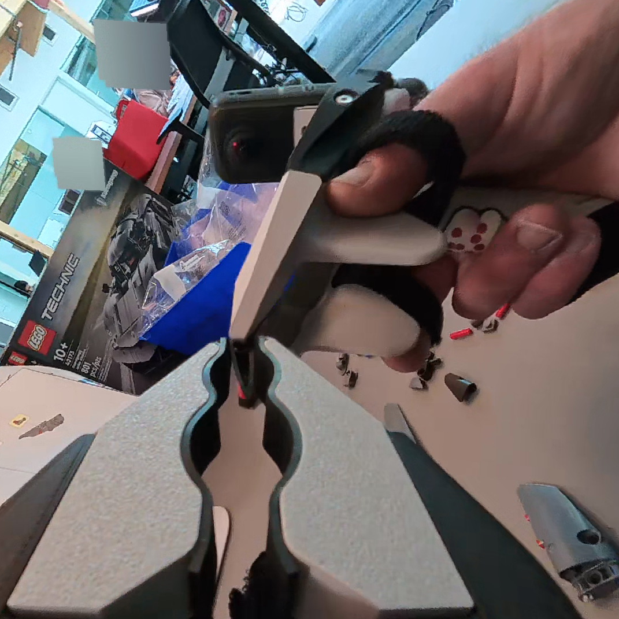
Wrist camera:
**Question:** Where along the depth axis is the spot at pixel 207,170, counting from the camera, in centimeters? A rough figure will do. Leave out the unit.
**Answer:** 70

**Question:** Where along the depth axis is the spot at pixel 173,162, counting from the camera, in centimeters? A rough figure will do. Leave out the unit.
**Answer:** 261

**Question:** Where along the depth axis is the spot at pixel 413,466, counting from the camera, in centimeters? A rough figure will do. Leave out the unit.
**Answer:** 9

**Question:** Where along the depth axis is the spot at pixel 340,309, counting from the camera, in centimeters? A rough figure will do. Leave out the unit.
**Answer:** 20

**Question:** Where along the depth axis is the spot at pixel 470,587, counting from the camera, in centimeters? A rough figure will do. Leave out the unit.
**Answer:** 6

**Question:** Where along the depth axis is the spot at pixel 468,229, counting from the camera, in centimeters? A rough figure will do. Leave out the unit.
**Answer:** 19

